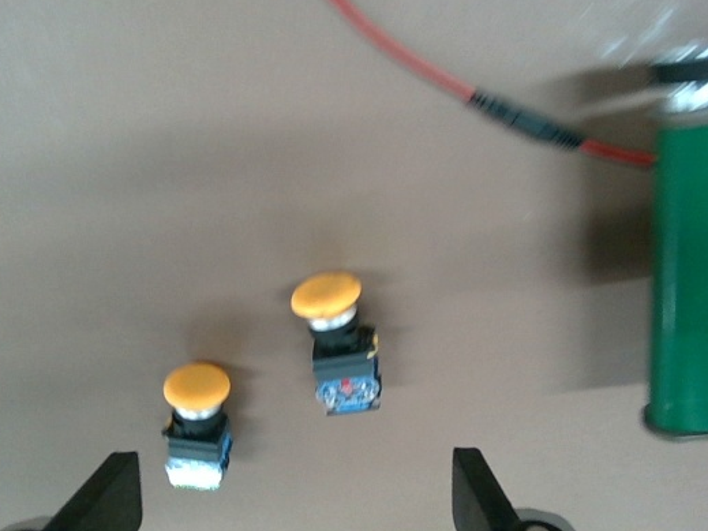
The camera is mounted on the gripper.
### Is the camera more than 600mm away from the spot at pixel column 633, row 453? Reply YES or NO.
NO

### Is the camera more than 460mm away from the spot at pixel column 10, row 59? Reply YES or NO.
NO

### Is the camera more than 400mm away from the spot at pixel column 184, row 341? Reply YES or NO.
NO

### Is the camera more than 610mm away from the spot at pixel column 639, row 171? Reply YES or NO.
NO

### Is the camera more than 400mm away from the spot at pixel column 699, row 432? Reply YES or NO.
NO

### Is the camera more than 240mm away from the spot at pixel column 577, row 513? Reply YES or NO.
YES

### The spot at pixel column 184, row 341 from the spot at pixel column 577, row 513, distance? In mm, please. Number only.
293

